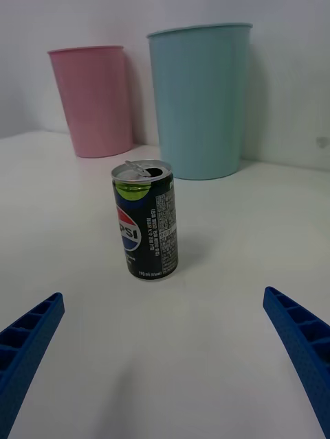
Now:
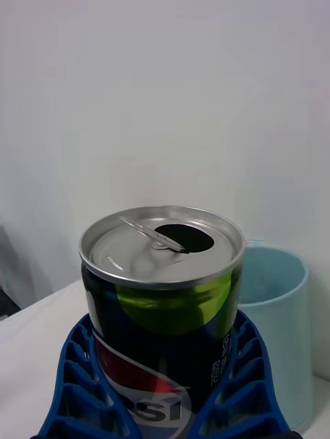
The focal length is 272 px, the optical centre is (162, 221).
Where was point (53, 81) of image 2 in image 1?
out of view
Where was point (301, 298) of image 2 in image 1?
[244, 36]
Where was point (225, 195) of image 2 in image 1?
out of view
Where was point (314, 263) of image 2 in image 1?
[258, 35]
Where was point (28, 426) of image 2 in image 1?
out of view
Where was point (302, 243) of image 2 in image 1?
[251, 15]
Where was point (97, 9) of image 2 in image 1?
out of view
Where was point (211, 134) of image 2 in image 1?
out of view
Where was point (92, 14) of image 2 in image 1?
out of view
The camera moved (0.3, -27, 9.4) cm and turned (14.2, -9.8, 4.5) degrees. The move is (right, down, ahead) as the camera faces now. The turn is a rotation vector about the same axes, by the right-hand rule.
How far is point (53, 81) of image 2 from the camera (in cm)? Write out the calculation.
In image 1: out of view, so can't triangulate
Depth ≈ 71.4 cm
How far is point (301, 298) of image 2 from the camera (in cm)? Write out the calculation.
In image 1: (244, 36)
Lens distortion: too large to triangulate
Depth ≈ 32.0 cm
